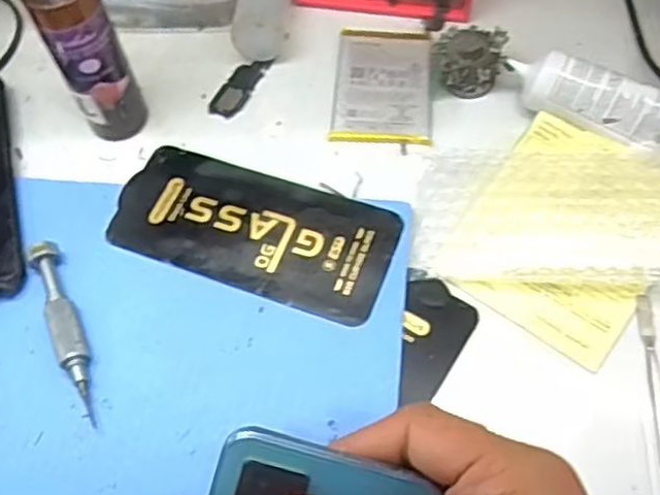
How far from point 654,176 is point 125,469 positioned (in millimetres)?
321

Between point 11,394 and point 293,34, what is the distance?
11.32 inches

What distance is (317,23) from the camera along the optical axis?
18.97 inches

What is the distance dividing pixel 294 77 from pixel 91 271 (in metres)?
0.184

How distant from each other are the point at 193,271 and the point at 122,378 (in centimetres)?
6.8

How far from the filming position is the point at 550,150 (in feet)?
1.331

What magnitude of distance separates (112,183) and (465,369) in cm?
23.6

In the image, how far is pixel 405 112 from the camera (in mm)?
439

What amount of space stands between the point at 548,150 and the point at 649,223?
0.073m

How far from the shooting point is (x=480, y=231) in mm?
383

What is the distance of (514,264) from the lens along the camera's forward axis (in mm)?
379

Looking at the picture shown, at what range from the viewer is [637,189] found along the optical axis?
0.382m

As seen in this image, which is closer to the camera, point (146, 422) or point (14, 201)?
point (146, 422)

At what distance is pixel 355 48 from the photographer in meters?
0.467

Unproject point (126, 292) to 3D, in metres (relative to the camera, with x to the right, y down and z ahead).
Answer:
(-0.112, 0.025, 0.380)

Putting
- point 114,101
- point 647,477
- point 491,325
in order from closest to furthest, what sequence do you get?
1. point 647,477
2. point 491,325
3. point 114,101

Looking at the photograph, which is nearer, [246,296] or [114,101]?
[246,296]

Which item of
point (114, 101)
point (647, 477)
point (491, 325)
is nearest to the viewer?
point (647, 477)

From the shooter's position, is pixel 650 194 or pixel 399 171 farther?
pixel 399 171

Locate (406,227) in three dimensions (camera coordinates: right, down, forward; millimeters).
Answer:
(43, -11, 391)

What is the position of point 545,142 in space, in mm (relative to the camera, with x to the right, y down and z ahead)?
(127, -62, 407)

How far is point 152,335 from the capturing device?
368 millimetres

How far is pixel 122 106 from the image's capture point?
1.385 feet
